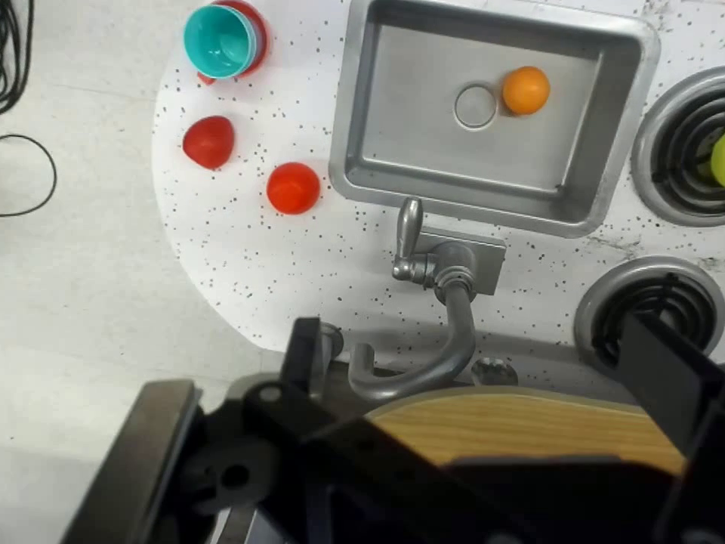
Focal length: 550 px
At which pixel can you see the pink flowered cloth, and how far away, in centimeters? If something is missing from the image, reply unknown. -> unknown
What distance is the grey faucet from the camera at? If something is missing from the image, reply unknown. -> 40.4 cm
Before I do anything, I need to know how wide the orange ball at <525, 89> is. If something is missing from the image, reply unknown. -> 4.1 cm
